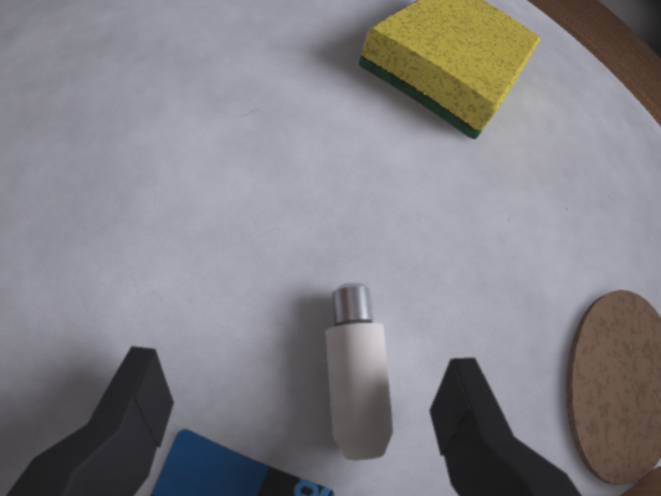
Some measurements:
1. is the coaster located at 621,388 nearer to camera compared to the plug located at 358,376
no
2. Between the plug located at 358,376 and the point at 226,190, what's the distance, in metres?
Estimated: 0.083 m.
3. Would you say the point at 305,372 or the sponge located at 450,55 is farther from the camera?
The sponge located at 450,55, by depth.
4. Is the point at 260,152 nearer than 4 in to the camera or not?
no
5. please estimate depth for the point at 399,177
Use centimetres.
About 15.3 cm from the camera.
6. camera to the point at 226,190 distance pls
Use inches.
5.4 in or so.
